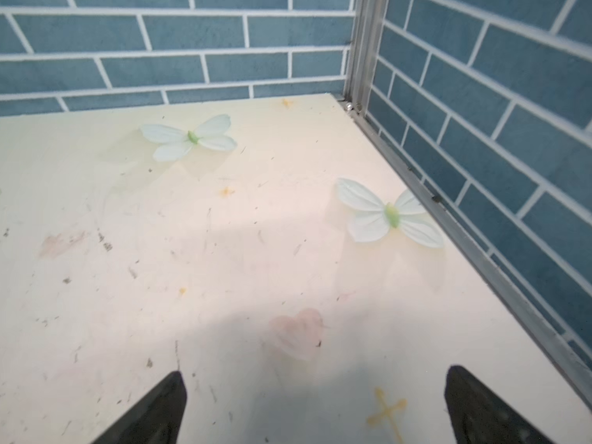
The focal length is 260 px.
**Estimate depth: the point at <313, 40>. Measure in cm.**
40.3 cm from the camera.

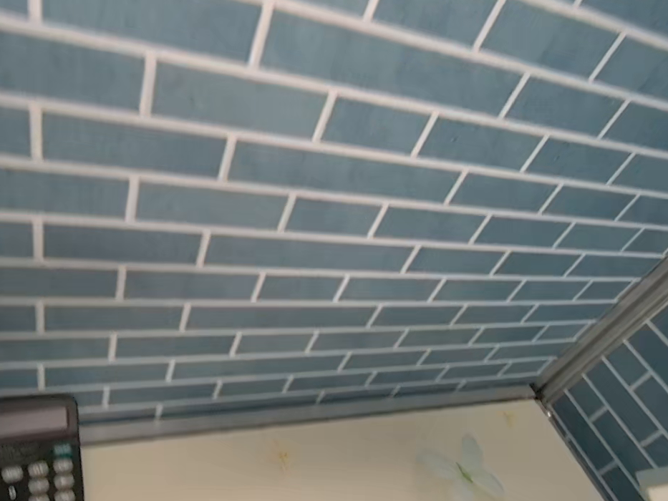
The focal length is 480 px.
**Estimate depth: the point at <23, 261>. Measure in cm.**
33.4 cm from the camera.

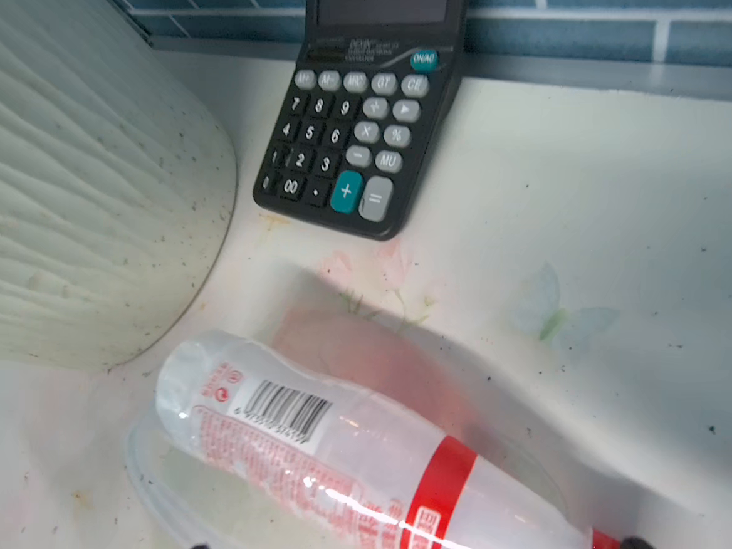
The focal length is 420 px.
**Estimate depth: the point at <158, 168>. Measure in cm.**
27.5 cm from the camera.

